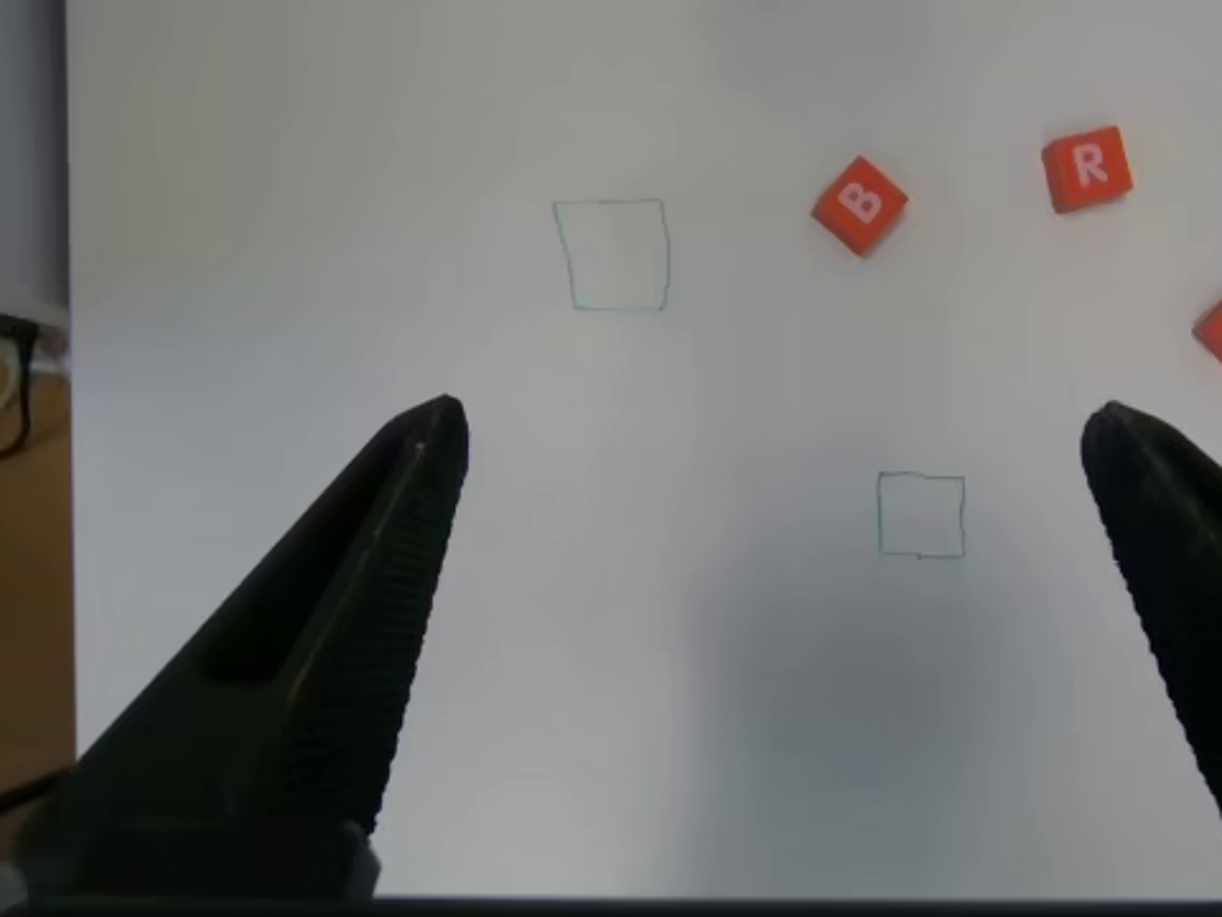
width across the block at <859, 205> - 31 mm
